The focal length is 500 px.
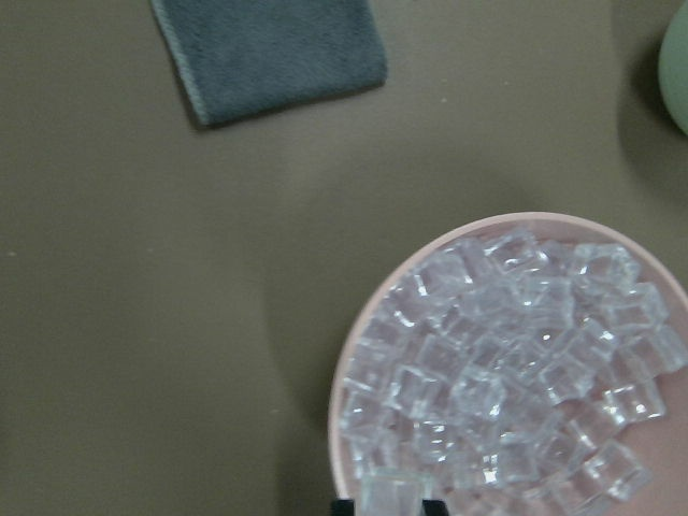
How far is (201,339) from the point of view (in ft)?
0.991

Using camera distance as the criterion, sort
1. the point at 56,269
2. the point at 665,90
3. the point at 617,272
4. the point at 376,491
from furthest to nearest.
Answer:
1. the point at 665,90
2. the point at 56,269
3. the point at 617,272
4. the point at 376,491

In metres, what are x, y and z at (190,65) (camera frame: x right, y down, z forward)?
(-0.089, -0.111, 0.288)

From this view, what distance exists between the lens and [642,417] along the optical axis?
0.273m

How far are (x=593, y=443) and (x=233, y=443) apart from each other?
0.210 m

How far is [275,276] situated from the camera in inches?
12.18

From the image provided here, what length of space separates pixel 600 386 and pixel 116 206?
297 mm

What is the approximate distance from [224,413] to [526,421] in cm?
17.9

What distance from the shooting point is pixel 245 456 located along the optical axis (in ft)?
1.006

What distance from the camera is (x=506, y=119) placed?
0.335 meters

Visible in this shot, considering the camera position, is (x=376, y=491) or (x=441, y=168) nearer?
(x=376, y=491)

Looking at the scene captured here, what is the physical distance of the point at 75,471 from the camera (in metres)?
0.290

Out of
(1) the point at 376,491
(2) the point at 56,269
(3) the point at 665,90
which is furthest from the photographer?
(3) the point at 665,90

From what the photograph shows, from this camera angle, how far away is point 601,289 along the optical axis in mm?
256

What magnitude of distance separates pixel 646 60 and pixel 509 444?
0.284 meters

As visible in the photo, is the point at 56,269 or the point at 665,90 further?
the point at 665,90

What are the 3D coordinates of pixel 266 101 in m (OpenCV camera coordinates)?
(-0.047, -0.092, 0.297)

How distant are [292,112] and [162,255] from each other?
0.118 m

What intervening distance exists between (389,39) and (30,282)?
26.3cm

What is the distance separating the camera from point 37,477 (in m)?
0.286

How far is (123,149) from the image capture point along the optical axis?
293mm

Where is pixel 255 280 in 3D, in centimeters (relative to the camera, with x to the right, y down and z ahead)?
(-5.6, 1.5, 30.7)

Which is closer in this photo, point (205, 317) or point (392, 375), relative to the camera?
point (392, 375)
